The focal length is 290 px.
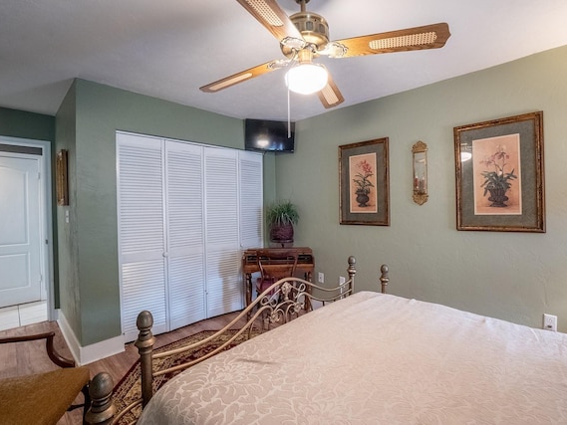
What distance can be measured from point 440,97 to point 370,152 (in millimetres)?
770

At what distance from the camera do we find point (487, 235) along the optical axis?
7.35 ft

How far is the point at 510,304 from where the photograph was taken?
2.14 metres

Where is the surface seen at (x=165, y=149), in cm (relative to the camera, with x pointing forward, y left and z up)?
(295, 120, 64)

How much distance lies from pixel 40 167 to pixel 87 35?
291 centimetres

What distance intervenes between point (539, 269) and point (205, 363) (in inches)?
91.6

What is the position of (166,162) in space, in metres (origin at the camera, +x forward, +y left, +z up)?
(2.96, 1.20, 0.51)

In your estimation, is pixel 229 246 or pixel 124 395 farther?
pixel 229 246

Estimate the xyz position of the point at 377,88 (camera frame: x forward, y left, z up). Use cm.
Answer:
(259, -86, 114)

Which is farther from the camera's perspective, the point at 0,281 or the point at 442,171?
the point at 0,281

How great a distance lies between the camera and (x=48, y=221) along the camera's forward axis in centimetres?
333

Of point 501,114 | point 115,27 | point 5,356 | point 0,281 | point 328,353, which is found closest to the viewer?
point 328,353

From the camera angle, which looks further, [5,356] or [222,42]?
[5,356]

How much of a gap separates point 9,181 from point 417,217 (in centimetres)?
488

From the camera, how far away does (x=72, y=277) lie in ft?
8.51

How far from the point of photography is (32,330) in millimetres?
3117

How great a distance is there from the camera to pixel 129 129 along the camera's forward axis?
267 centimetres

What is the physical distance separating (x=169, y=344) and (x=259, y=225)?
67.2 inches

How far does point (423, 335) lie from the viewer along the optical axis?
132cm

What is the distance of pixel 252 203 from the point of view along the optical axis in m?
3.72

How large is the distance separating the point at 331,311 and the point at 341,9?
5.45ft

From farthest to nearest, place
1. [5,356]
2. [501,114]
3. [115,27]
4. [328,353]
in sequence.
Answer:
1. [5,356]
2. [501,114]
3. [115,27]
4. [328,353]

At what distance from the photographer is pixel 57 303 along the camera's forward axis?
3350 millimetres
